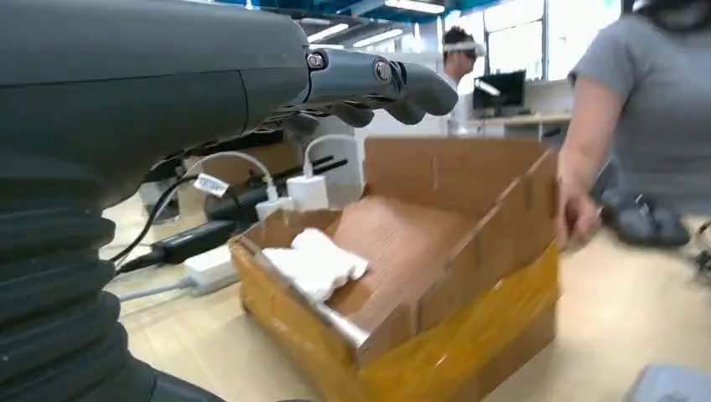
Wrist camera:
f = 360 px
I'd like the distance from the camera to the point at [353, 304].
approximately 10.0 inches
What distance separates the point at [223, 215] from the camera?
approximately 25.0 inches
Is the point at [246, 213] more distant from the camera than 10 inches? Write 1 for yes and 0 for no.
1
